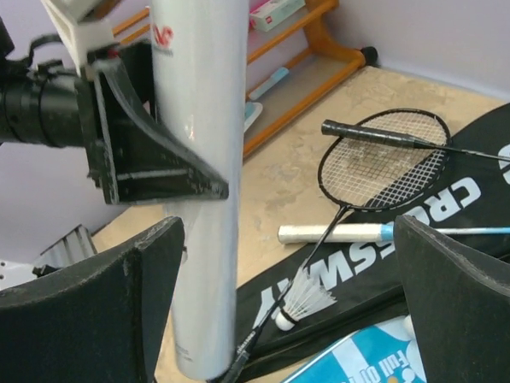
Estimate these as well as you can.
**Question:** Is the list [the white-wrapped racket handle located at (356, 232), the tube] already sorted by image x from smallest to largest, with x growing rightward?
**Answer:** no

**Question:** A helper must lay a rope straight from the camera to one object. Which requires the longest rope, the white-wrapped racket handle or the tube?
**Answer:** the white-wrapped racket handle

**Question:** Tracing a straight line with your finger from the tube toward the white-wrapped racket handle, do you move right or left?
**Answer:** right

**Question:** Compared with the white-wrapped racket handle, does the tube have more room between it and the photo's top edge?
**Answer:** no

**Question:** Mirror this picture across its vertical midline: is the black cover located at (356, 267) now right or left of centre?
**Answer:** left

